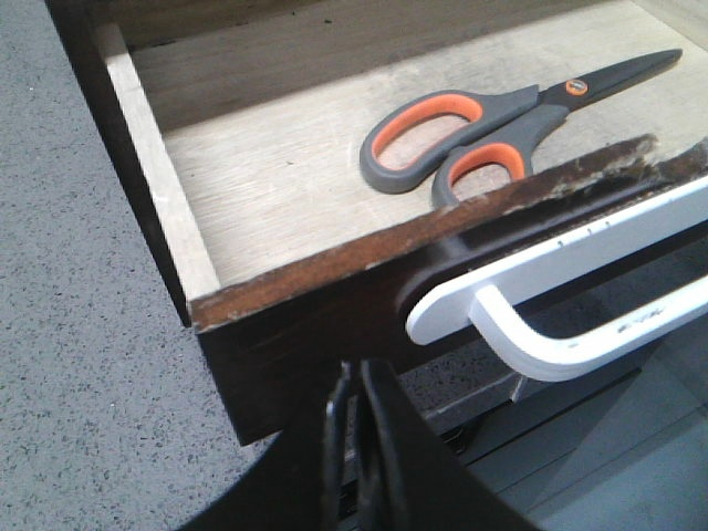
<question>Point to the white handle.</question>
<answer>545,358</answer>
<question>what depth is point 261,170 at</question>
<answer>~258 millimeters</answer>
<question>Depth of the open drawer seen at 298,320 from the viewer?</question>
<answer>~133 millimeters</answer>
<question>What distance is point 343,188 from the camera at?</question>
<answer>~253 millimeters</answer>
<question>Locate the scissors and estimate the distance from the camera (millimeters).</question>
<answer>487,127, 265 millimeters</answer>
